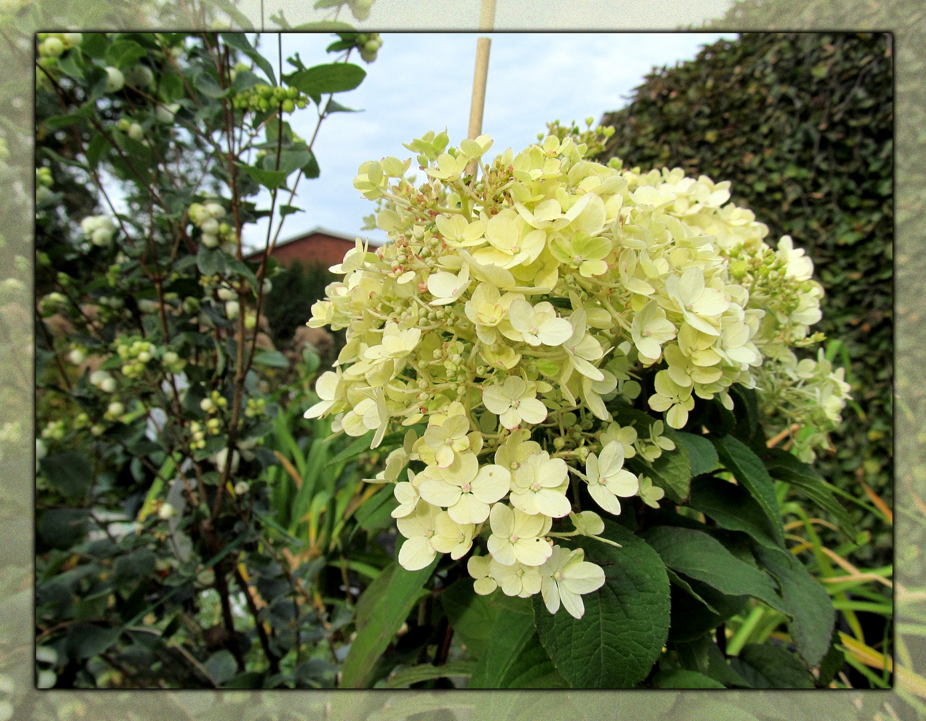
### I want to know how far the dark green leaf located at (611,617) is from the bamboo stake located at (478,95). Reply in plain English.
Roughly 25 cm in a straight line.

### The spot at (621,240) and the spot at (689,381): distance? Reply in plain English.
I'd say 6 cm.

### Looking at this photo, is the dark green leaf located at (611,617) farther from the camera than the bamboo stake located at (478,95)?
no

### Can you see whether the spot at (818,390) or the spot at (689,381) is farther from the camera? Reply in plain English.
The spot at (818,390) is the more distant one.

